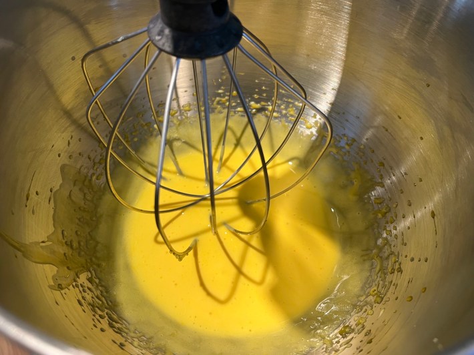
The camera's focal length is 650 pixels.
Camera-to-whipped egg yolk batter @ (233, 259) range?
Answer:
About 39 cm.
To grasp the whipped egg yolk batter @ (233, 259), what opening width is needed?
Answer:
About 12 cm.
